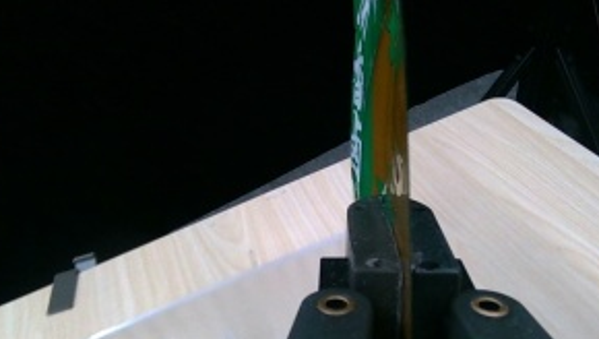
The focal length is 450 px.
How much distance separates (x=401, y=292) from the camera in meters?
0.074

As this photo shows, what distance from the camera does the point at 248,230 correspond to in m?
0.439

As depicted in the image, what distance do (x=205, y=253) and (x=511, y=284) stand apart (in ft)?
0.892

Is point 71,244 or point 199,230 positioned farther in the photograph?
point 71,244

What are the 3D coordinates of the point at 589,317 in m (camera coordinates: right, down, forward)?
(0.216, 0.109, 0.308)

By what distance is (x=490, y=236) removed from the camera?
14.92 inches

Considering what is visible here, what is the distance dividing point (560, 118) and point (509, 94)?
0.175 metres

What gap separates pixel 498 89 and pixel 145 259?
118.0cm

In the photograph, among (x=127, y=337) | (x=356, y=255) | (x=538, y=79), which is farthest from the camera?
(x=538, y=79)

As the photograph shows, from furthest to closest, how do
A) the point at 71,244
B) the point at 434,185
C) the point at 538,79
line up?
the point at 538,79 > the point at 71,244 > the point at 434,185

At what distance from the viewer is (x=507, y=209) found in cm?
39.7

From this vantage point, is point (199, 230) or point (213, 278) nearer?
point (213, 278)

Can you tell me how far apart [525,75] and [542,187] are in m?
1.014

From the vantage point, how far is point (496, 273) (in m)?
0.351

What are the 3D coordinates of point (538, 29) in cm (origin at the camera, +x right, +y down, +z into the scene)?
(65.5, -38.4, 119.9)

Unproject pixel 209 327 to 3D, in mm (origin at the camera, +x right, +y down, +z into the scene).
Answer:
(-59, 104, 296)

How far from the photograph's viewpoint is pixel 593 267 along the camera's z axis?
0.337 m

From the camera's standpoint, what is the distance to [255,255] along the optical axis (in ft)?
1.359

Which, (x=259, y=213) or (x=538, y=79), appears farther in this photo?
(x=538, y=79)

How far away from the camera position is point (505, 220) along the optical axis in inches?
15.34

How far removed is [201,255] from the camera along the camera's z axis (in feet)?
1.399

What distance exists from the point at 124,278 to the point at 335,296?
397 millimetres

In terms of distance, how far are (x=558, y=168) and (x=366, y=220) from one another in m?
0.408
